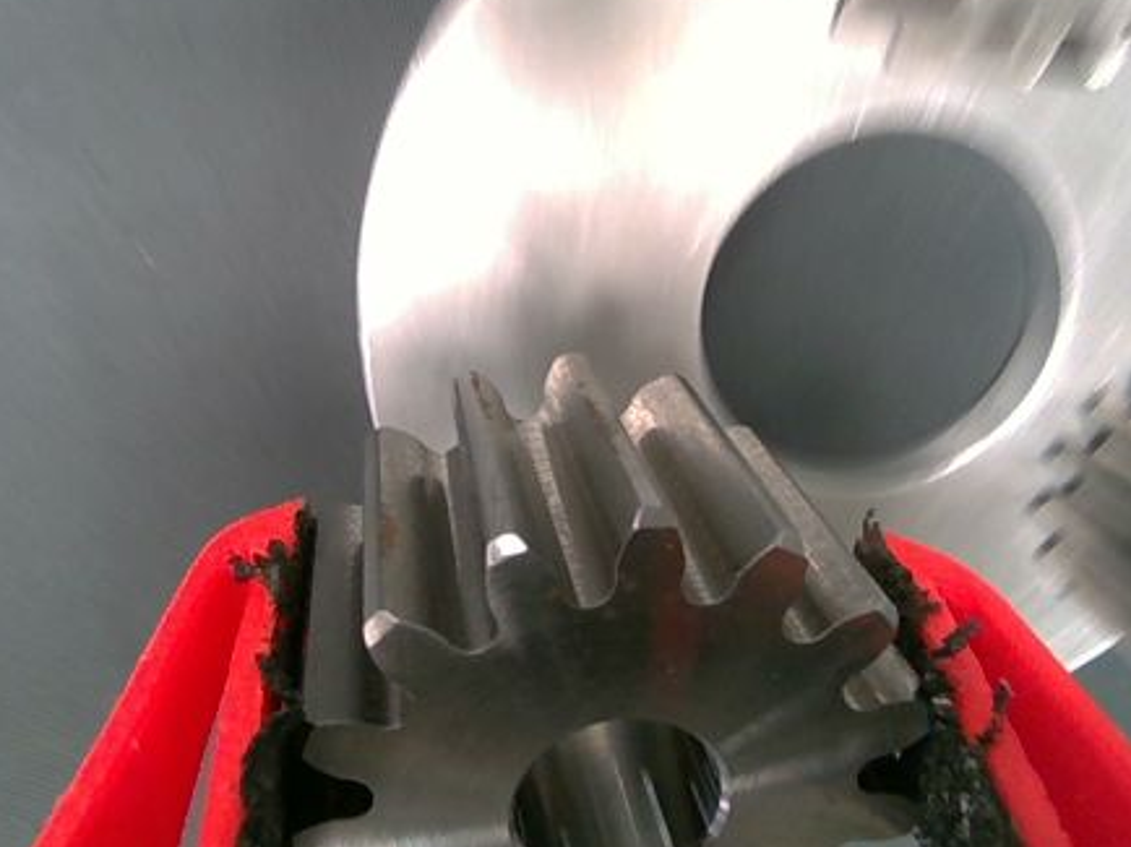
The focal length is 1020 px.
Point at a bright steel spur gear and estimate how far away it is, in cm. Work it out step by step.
Position in the image: (611, 678)
Edge pixels: (308, 638), (889, 638)
Apparent size = 889 − 308 = 581 px
Physical size ≈ 4.2 cm
Distance from the camera = focal length × physical size / apparent size = 1020 × 4.2 / 581 = 7.4 cm
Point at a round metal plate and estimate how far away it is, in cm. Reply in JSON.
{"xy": [621, 71], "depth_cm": 12.3}
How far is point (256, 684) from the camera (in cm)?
7.2
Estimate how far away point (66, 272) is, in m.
0.130
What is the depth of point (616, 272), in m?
0.131
